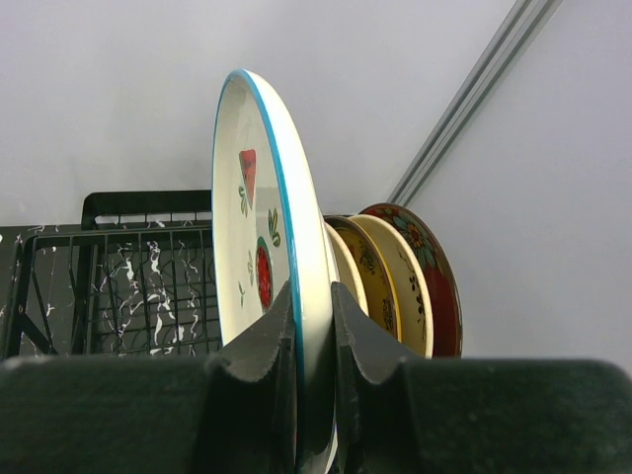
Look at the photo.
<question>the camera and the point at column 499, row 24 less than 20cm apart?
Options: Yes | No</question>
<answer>No</answer>
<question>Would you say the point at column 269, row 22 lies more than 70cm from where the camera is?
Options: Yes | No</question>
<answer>No</answer>
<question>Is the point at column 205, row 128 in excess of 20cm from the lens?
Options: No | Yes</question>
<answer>Yes</answer>
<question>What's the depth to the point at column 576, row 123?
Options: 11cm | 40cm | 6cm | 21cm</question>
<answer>40cm</answer>
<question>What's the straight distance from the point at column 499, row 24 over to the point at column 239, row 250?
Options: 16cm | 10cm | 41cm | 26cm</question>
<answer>41cm</answer>
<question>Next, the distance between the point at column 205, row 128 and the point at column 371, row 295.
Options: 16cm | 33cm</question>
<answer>33cm</answer>
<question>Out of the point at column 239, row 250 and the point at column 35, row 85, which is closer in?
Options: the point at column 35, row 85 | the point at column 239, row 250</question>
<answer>the point at column 239, row 250</answer>
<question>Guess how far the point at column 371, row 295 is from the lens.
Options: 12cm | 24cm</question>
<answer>24cm</answer>
